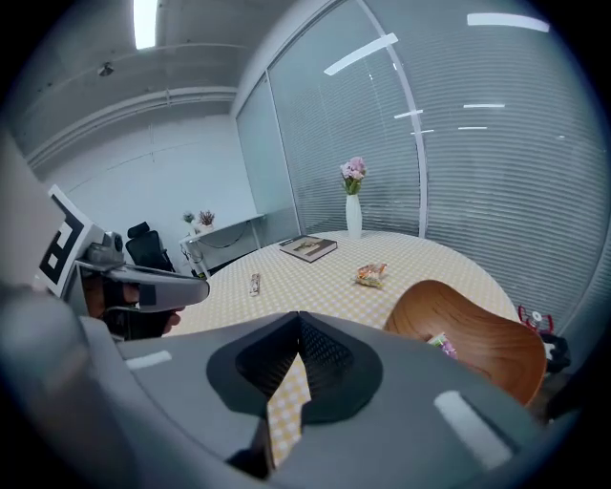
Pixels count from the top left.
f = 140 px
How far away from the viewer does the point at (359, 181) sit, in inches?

22.3 in

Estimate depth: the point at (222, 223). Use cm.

202.6 cm

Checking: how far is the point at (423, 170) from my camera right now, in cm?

52.5 cm

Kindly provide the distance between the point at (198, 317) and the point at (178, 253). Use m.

2.101 m

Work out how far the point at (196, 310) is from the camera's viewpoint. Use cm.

36.2 cm

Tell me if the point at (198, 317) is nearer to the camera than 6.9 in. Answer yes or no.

no

